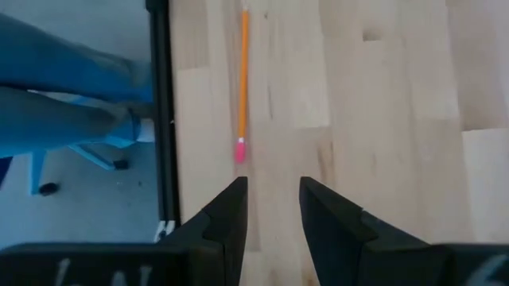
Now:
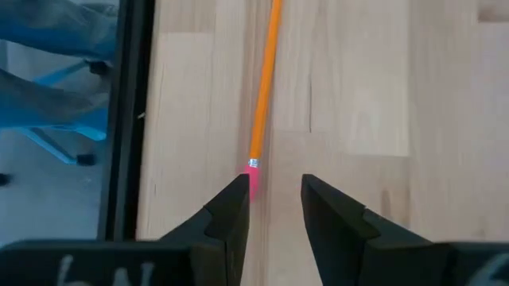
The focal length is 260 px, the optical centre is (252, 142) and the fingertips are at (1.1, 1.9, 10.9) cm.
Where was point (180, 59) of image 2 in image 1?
[191, 85]
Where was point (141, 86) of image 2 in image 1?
[170, 104]
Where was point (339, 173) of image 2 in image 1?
[291, 141]
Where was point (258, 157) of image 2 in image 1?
[243, 136]
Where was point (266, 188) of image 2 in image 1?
[251, 155]
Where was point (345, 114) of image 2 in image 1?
[291, 105]
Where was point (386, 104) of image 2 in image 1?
[314, 95]
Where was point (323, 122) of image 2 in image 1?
[279, 111]
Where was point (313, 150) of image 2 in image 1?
[275, 128]
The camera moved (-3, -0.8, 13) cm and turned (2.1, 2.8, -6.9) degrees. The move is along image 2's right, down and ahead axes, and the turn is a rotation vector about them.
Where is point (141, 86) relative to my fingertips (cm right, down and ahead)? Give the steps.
Match in image 1: (170, 104)
Lens distortion: small
With the camera's turn undone = (170, 104) rotated by (-2.1, -2.8, 6.9) degrees = (161, 103)
Disparity in x = 161 - 141 = 20 px
Pixels from centre = 161 - 252 = -91 px
Depth = (focal length × move right - pixels from centre × move ahead) / disparity = (260 × (-3) - (-91) × 13) / 20 = (-780 - (-1183)) / 20 = 403 / 20 = 20.1 cm
Right of the camera = (x - centre x) × depth / focal length = (141 - 252) × 20.1 / 260 = -8.6 cm
Down from the camera = (y - centre y) × depth / focal length = (86 - 142) × 20.1 / 260 = -4.3 cm
From the fingertips = (right, down, depth) - fingertips = (-8.6, -4.3, 20.1) - (1.1, 1.9, 10.9) = (-9.7, -6.2, 9.2) cm
Between the fingers? no
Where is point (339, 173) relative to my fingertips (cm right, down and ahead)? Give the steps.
Match in image 1: (291, 141)
Lens distortion: small
With the camera's turn undone = (291, 141) rotated by (-2.1, -2.8, 6.9) degrees = (277, 154)
Disparity in x = 277 - 339 = -62 px
Pixels from centre = 277 - 252 = 25 px
Depth = (focal length × move right - pixels from centre × move ahead) / disparity = (260 × (-3) - 25 × 13) / (-62) = (-780 - 325) / (-62) = -1105 / (-62) = 17.8 cm
Right of the camera = (x - centre x) × depth / focal length = (339 - 252) × 17.8 / 260 = 6.0 cm
Down from the camera = (y - centre y) × depth / focal length = (173 - 142) × 17.8 / 260 = 2.1 cm
From the fingertips = (right, down, depth) - fingertips = (6.0, 2.1, 17.8) - (1.1, 1.9, 10.9) = (4.9, 0.2, 6.9) cm
Between the fingers? no
